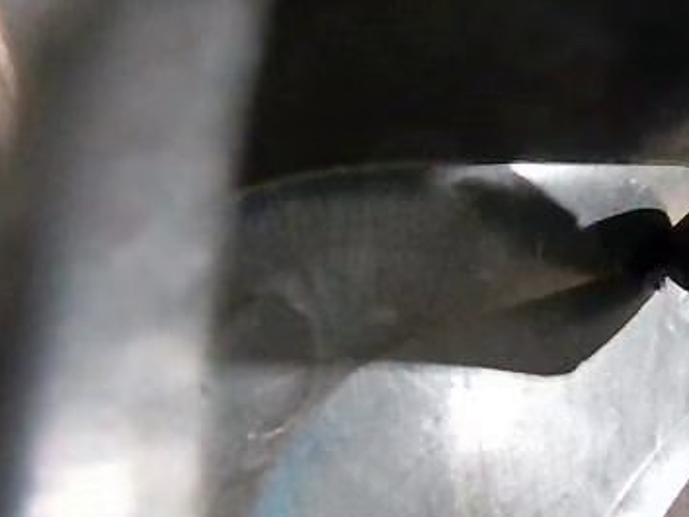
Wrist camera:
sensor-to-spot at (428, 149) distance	8.2 centimeters
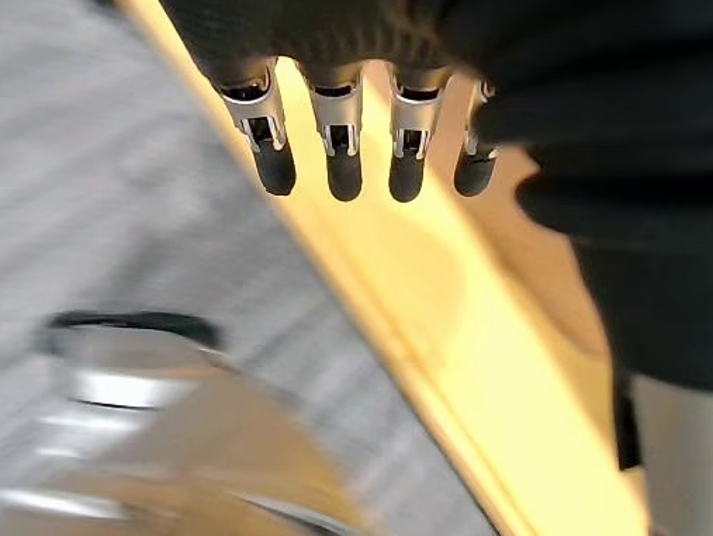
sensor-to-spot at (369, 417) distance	56.0 centimeters
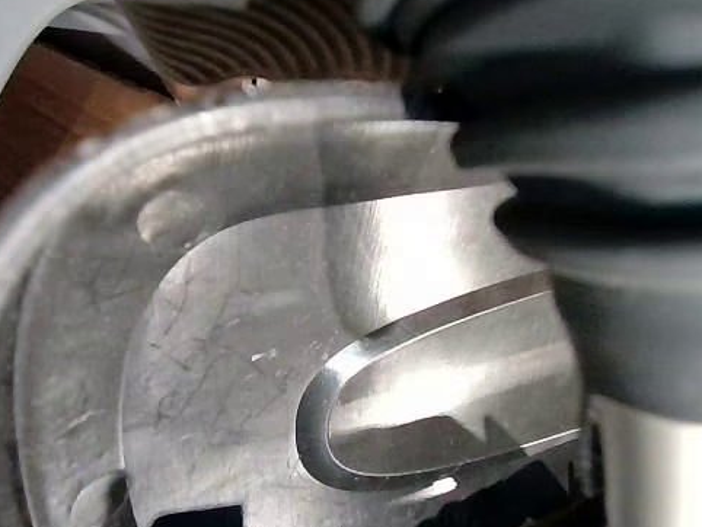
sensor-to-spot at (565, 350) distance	14.2 centimeters
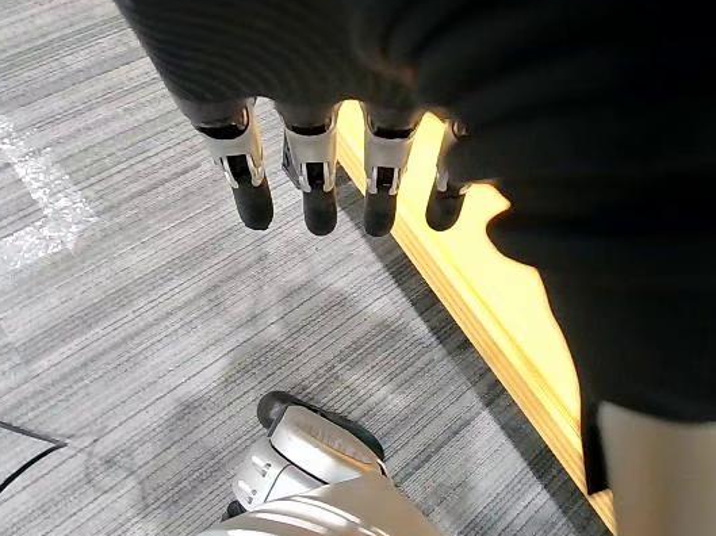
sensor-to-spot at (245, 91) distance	8.2 centimeters
